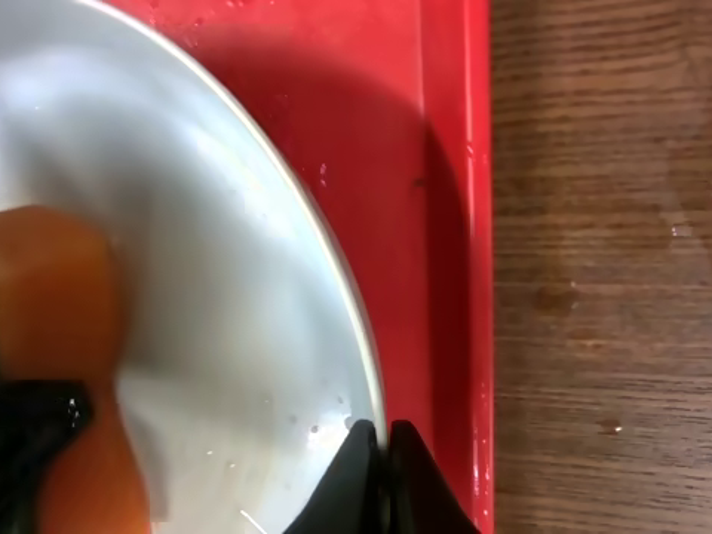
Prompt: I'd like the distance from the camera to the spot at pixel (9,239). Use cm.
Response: 11.6 cm

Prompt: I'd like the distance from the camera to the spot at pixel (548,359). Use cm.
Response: 12.2 cm

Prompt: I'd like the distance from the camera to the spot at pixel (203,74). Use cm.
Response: 10.9 cm

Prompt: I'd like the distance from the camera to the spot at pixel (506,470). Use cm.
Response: 12.9 cm

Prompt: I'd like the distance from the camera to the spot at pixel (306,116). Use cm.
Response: 12.5 cm

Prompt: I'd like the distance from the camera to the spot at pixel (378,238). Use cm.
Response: 12.6 cm

